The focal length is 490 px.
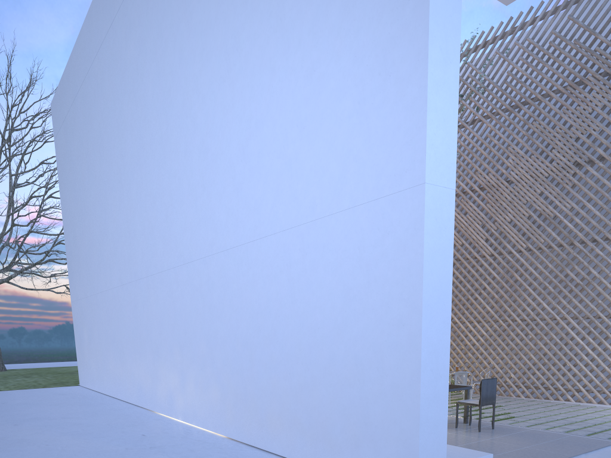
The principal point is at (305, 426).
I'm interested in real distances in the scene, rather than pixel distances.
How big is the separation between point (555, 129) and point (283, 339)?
4331 millimetres

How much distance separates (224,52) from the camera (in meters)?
3.18

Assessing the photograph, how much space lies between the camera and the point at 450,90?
202cm

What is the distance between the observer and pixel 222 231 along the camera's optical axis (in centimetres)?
350

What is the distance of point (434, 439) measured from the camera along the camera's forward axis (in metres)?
2.27

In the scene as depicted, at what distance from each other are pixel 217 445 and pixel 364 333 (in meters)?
1.63

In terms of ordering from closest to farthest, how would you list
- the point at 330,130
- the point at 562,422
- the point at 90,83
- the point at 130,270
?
the point at 330,130 → the point at 562,422 → the point at 130,270 → the point at 90,83

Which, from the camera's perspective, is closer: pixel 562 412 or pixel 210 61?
pixel 210 61

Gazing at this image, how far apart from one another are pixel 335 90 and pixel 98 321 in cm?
535

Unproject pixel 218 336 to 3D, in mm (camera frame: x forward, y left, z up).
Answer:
(3764, 670, 692)

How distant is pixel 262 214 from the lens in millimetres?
3047

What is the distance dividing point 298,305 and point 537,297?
3829 mm

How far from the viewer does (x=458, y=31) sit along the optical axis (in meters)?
2.00

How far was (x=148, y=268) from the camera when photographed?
4867mm

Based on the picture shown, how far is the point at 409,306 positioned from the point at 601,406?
3.91 meters

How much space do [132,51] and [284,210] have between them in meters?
3.12

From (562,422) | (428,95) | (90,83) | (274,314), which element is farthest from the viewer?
(90,83)

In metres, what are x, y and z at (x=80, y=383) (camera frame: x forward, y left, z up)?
(8.33, 3.82, 0.73)

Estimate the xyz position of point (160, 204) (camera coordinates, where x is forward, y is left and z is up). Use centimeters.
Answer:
(440, 130, 199)

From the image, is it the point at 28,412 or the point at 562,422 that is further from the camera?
the point at 28,412

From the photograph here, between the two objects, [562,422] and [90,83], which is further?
[90,83]

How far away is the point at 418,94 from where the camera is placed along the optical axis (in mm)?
1985

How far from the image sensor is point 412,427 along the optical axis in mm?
2235
